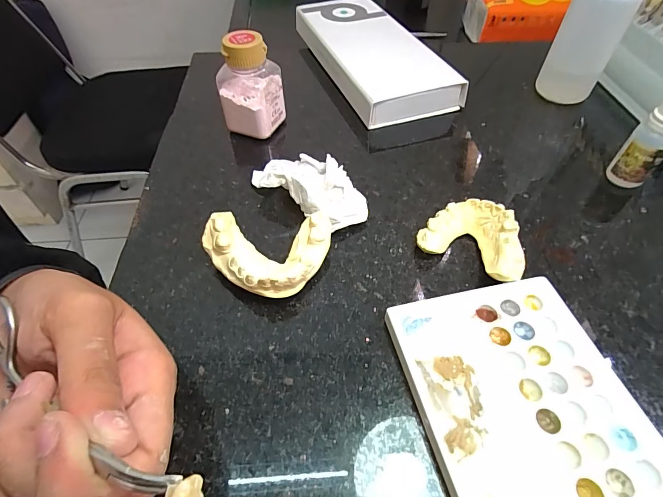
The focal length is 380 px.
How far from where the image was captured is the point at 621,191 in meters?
0.28

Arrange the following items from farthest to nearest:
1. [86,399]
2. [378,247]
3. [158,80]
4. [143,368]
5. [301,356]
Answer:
1. [158,80]
2. [378,247]
3. [301,356]
4. [143,368]
5. [86,399]

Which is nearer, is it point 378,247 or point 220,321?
point 220,321

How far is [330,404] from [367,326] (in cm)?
4.6

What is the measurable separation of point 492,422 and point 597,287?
0.380ft

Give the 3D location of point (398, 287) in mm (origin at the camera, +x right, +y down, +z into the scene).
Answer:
(39, 23, 221)

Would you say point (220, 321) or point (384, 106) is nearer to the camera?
point (220, 321)

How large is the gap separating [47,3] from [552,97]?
151.1 cm

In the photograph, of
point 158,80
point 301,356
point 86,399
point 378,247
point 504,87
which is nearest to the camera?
point 86,399

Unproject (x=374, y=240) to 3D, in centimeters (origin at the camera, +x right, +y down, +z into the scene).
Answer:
(2.8, -0.5, 24.5)

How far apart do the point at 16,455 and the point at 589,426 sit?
0.688 feet

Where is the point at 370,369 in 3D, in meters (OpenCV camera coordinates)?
(0.020, 0.061, 0.191)

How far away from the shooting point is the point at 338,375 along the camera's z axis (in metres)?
0.19

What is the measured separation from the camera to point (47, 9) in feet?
3.87

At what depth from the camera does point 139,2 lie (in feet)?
3.83

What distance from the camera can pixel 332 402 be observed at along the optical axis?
0.18 m

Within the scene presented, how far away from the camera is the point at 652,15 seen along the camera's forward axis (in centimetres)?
33.3

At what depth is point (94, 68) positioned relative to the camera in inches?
51.28

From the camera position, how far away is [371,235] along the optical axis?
24.7 centimetres

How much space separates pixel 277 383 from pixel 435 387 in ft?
0.25

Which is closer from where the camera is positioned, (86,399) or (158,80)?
(86,399)

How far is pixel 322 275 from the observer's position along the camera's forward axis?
0.751ft

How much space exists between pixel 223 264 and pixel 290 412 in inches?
3.47
